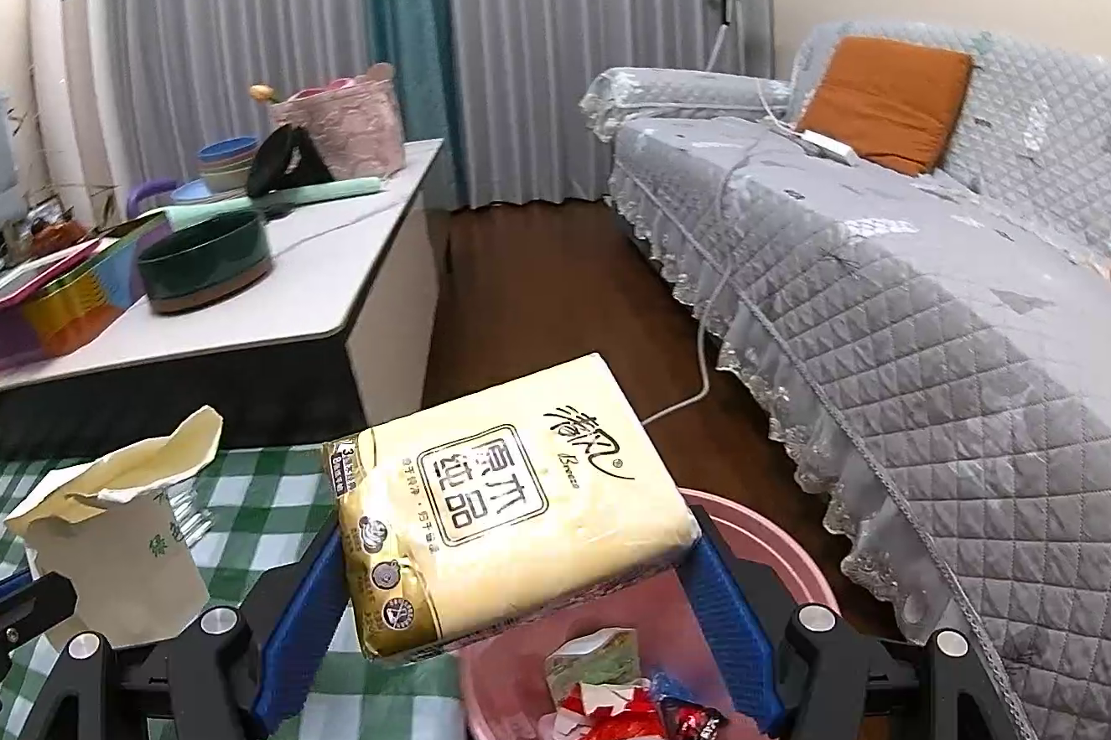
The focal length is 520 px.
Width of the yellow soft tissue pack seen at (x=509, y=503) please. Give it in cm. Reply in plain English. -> The width of the yellow soft tissue pack seen at (x=509, y=503) is 6.9 centimeters.
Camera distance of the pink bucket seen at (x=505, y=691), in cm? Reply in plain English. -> Measured from the camera, the pink bucket seen at (x=505, y=691) is 37.5 centimeters away.
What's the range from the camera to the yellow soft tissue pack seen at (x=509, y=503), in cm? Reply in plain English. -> The camera sees the yellow soft tissue pack seen at (x=509, y=503) at a depth of 10.1 centimeters.
